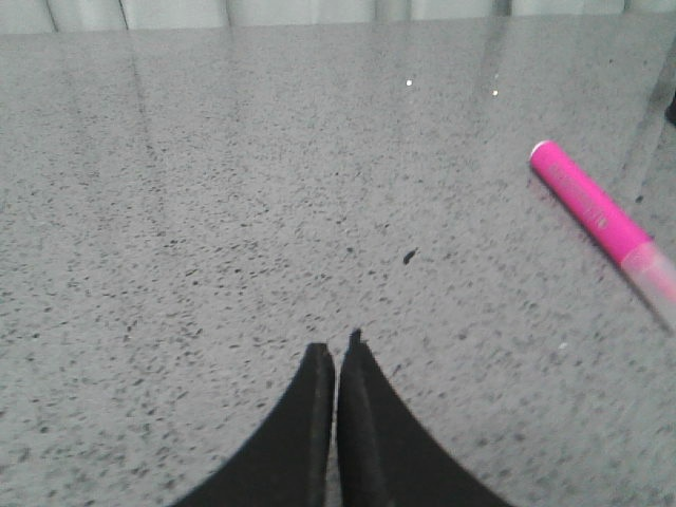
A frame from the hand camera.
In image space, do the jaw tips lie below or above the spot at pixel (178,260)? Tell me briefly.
The jaw tips appear below the spot at pixel (178,260) in the photo.
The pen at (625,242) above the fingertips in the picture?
Yes.
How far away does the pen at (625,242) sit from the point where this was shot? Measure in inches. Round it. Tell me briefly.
Along the camera's viewing axis, the pen at (625,242) is 8 inches out.
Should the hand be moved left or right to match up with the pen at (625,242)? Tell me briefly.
In this image, the pen at (625,242) sits on the gripper's right.
